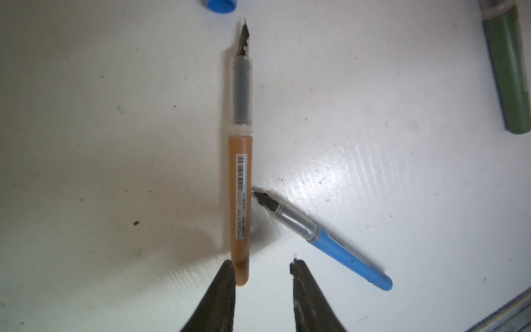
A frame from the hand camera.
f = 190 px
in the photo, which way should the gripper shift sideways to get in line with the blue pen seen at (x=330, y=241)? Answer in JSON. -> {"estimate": "right"}
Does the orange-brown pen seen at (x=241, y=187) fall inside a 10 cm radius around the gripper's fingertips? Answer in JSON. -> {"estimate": true}
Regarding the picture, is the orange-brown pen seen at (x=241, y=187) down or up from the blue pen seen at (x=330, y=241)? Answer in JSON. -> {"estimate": "up"}
